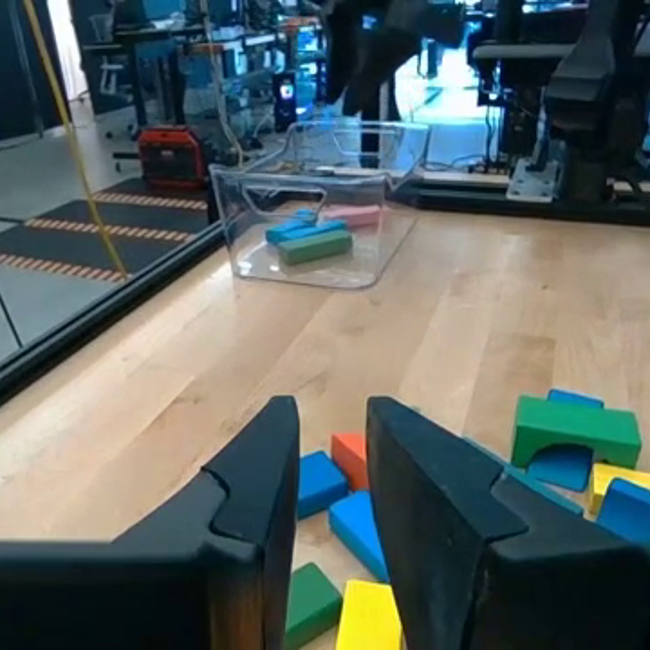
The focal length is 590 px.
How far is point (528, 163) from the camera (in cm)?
77.8
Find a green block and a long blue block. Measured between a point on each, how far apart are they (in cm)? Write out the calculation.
Green block: pixel (551, 423), depth ≈ 31.1 cm
Long blue block: pixel (324, 486), depth ≈ 30.3 cm
Difference across the image ≈ 12.6 cm
Depth difference = 31.1 - 30.3 = 0.8 cm
Distance = √(difference across the image² + depth difference²) = √(12.6² + 0.8²) = 12.6 cm
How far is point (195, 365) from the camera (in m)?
0.438
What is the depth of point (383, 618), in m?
0.233
